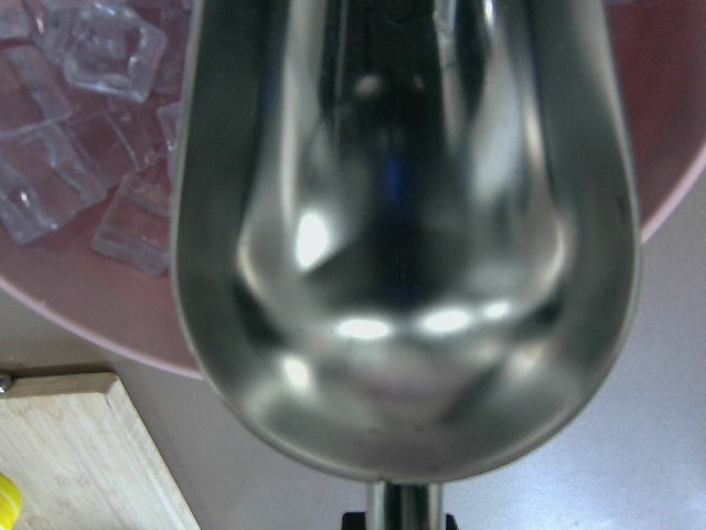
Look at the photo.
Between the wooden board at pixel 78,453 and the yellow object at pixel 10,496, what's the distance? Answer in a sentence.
The distance separating the wooden board at pixel 78,453 and the yellow object at pixel 10,496 is roughly 6.0 centimeters.
